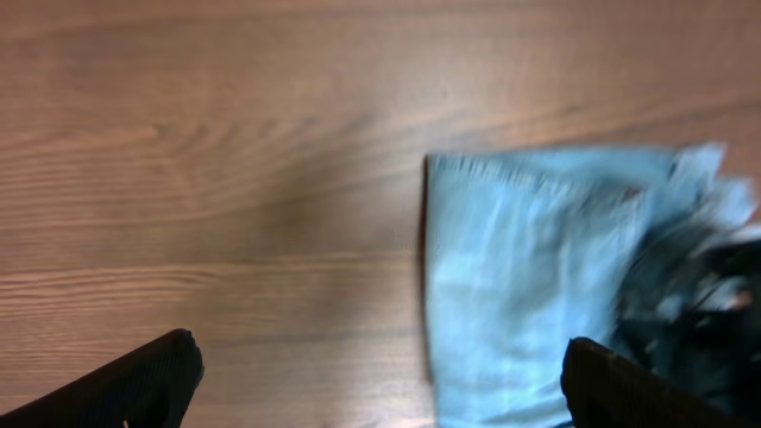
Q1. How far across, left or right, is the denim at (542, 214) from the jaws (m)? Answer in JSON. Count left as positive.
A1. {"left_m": -0.147}

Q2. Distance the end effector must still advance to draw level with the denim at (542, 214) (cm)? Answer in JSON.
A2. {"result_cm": 24.5}

